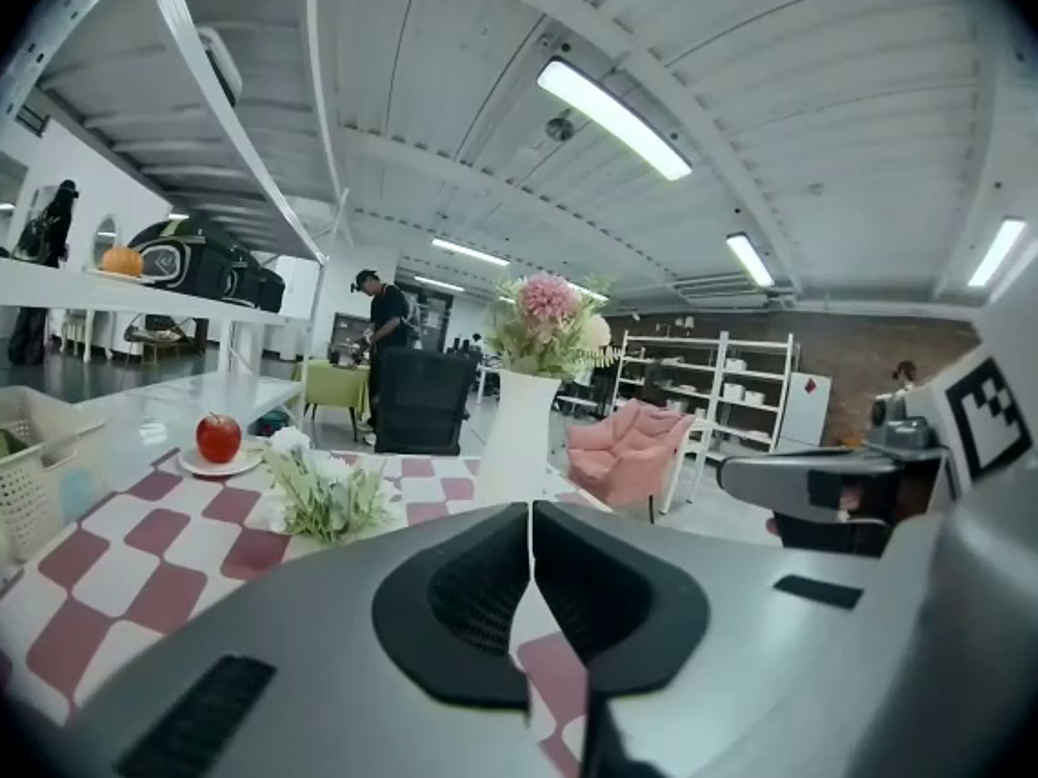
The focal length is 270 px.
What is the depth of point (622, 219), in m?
2.879
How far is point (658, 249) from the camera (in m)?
3.386
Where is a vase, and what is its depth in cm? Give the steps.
Pixel: (515, 464)
Edge pixels: (490, 437), (547, 448)
Size in the image = √((547 - 490)² + (448 - 437)²) = 58 px
Actual size ≈ 7.2 cm
Depth = focal length × actual size / size in the image = 270 × 7.2 / 58 = 33.5 cm
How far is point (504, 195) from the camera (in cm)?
262.4
